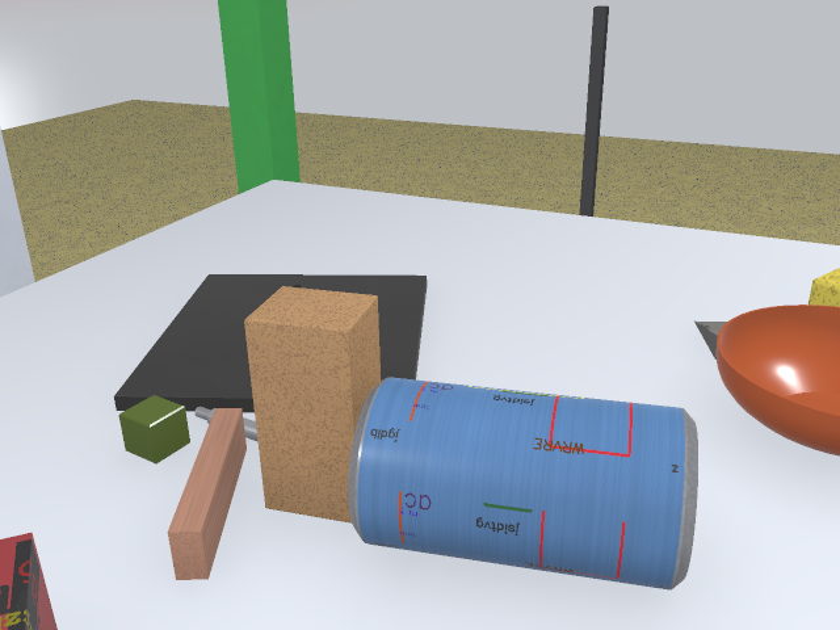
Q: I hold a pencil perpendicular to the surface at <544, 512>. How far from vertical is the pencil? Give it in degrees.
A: 74
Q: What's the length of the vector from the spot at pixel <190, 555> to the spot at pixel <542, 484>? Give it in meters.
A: 0.14
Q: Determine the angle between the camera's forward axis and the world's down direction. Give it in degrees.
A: 66
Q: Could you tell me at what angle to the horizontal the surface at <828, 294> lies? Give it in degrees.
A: 89
